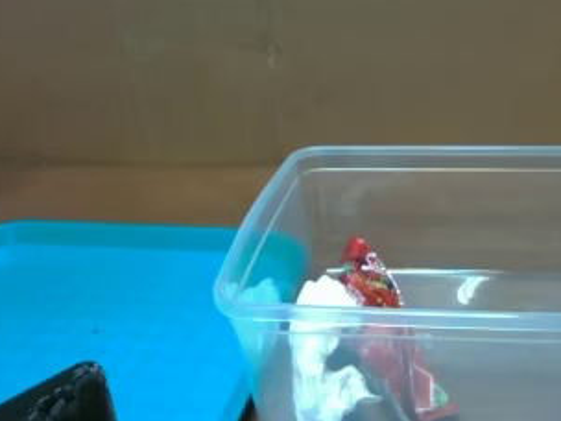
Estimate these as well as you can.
- Depth to the spot at (x=261, y=218), please. (in cm) No need to be exact.
- ~35 cm.
- Quick one: depth of the spot at (x=384, y=320)? (in cm) No need to be exact.
- ~26 cm.
- Which is nearer to us in this shot, the spot at (x=35, y=87) or the spot at (x=499, y=359)?
- The spot at (x=499, y=359).
